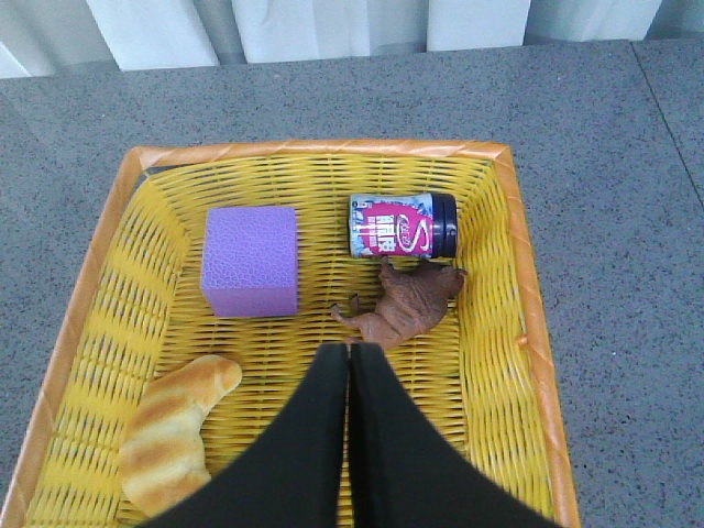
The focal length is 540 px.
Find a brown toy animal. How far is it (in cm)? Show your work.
Position in the image: (407, 304)
Endpoints: (363, 336), (439, 265)
Size in pixels = √((439 - 363)² + (336 - 265)²) = 104 px
True size ≈ 7.6 cm
Distance from the camera = focal length × true size / size in pixels = 540 × 7.6 / 104 = 39.5 cm
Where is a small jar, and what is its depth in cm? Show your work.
Position in the image: (402, 226)
Endpoints: (348, 226), (457, 226)
Size in pixels = 457 - 348 = 109 px
True size ≈ 7.8 cm
Distance from the camera = focal length × true size / size in pixels = 540 × 7.8 / 109 = 38.6 cm
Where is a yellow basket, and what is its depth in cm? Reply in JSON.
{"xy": [517, 275], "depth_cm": 34.9}
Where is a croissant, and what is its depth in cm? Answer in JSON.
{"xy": [177, 430], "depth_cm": 32.6}
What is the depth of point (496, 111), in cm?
50.2
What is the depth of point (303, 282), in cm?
41.3
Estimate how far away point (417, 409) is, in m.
0.086
